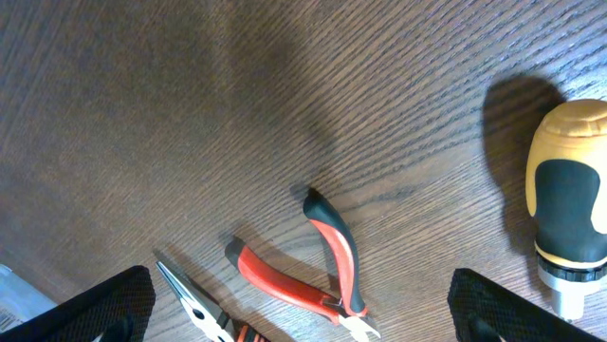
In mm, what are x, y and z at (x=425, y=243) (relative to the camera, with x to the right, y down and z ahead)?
(66, 39, 162)

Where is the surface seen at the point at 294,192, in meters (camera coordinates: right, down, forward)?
(-0.003, 0.012, 0.163)

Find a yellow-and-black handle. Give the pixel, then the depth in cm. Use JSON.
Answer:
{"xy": [569, 180], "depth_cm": 10.7}

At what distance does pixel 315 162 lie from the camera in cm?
15.3

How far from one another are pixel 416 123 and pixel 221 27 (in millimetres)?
95

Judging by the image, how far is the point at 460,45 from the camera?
0.118 meters

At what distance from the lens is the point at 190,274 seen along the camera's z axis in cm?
21.0

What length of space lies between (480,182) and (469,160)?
0.043 ft

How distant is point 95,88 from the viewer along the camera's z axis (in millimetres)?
159

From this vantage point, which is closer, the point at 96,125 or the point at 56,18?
the point at 56,18

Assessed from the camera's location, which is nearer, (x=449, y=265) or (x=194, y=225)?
(x=449, y=265)

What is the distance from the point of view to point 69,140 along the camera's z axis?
178 millimetres

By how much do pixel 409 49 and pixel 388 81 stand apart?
0.047 ft

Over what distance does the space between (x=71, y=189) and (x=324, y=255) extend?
0.167 metres

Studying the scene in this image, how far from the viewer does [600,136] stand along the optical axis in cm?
9.8

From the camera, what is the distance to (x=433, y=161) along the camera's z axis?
141mm

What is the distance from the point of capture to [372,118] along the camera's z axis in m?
0.138

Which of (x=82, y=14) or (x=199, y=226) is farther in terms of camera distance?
(x=199, y=226)
